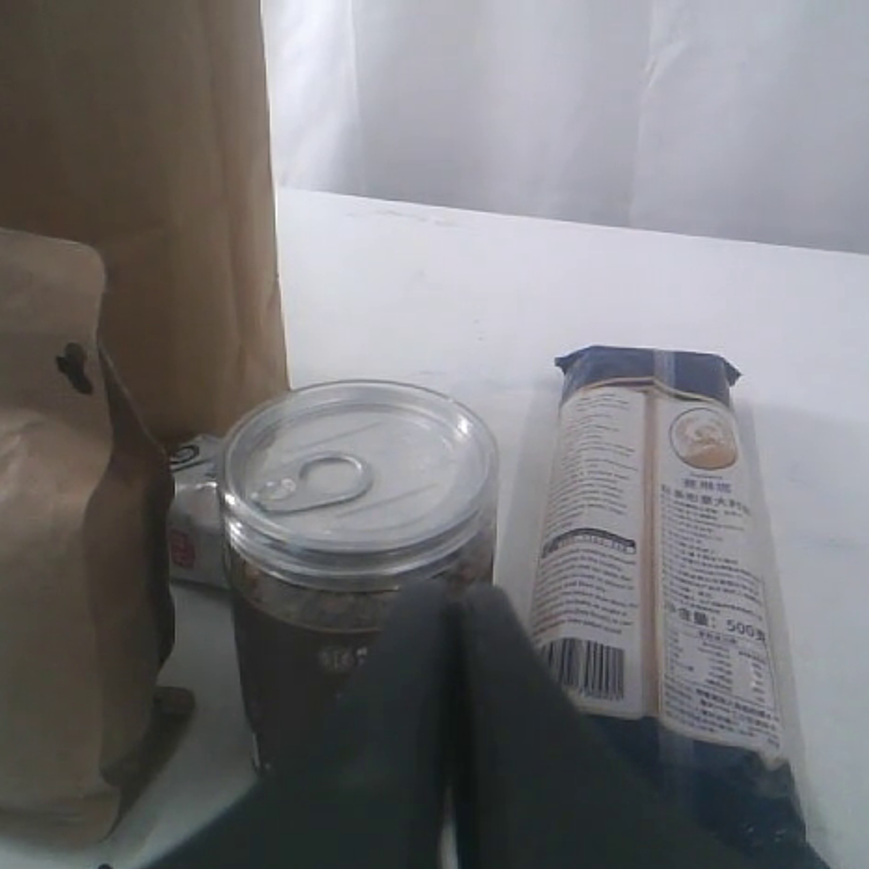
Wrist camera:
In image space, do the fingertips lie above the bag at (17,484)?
No.

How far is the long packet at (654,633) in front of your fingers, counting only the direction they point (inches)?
Approximately 7.0in.

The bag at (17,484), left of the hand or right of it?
Left.

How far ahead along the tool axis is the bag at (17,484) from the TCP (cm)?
Approximately 12.1cm.

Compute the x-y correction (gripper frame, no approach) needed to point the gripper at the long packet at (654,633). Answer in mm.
Right: 73mm, down: 118mm.

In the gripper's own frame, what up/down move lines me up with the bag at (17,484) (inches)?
Down: 1.3in.

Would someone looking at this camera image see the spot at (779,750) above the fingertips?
No.

